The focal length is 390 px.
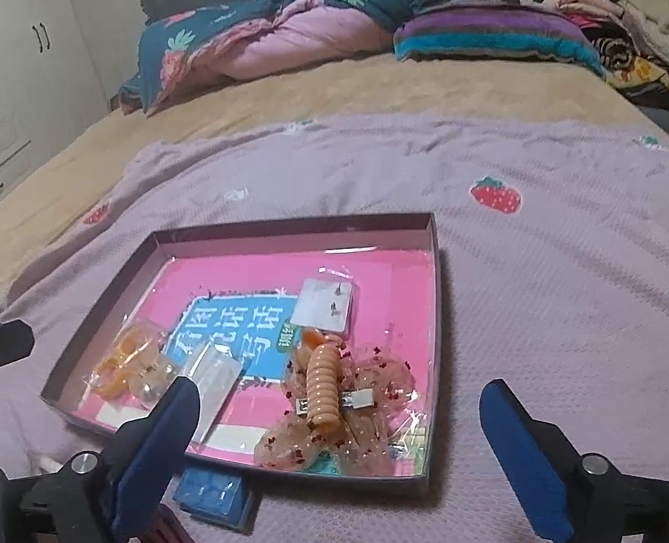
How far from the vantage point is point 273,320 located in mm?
305

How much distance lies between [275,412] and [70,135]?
2748 mm

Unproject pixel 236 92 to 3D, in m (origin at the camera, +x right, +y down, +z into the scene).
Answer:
(-0.301, -0.554, 1.073)

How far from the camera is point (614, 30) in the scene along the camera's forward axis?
3.093 feet

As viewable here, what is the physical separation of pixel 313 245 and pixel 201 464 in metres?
0.226

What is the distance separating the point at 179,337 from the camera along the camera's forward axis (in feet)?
1.027

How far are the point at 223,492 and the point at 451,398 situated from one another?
0.491ft

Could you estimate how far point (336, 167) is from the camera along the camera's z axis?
1.603 ft

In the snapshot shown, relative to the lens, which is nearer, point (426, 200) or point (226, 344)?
point (226, 344)

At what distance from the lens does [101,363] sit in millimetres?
290

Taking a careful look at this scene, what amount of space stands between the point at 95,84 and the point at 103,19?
518 mm

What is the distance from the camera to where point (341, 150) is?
1.727ft

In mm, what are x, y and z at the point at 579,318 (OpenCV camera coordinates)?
(182, 34, 243)

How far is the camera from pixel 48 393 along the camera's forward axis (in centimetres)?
24.7

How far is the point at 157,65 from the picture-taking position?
3.622ft

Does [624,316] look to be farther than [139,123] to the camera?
No

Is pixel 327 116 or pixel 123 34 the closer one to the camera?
pixel 327 116

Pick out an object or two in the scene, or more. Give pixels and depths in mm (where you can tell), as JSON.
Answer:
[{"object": "sheer bow", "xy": [342, 426], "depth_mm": 200}, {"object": "blue box", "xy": [216, 493], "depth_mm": 183}, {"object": "earring card", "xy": [325, 302], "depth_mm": 296}, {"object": "purple blanket", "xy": [594, 258], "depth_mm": 280}, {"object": "peach coil tie", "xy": [322, 389]}]
